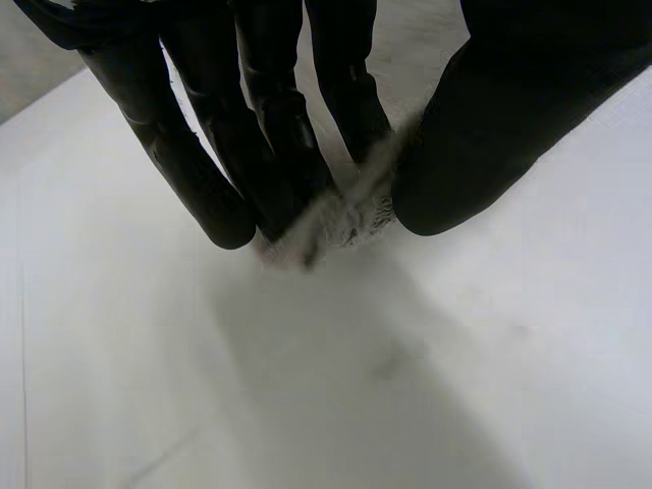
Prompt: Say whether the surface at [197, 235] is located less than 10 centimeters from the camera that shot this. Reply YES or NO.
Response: NO

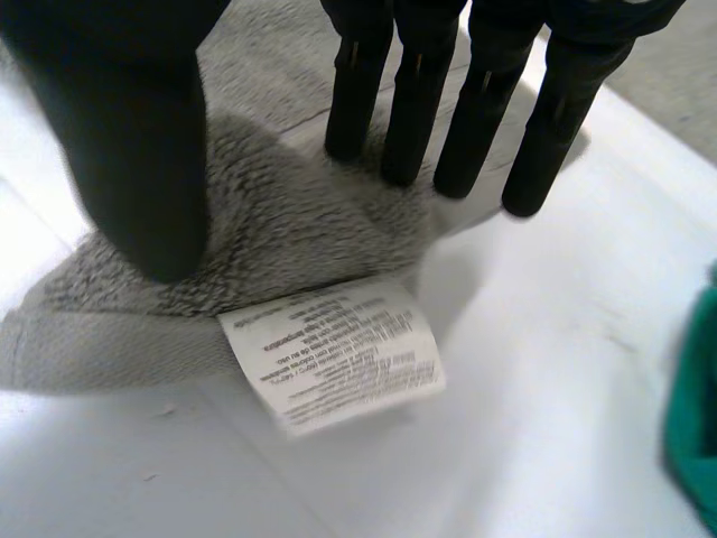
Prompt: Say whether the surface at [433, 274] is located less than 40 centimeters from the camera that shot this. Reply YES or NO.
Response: YES

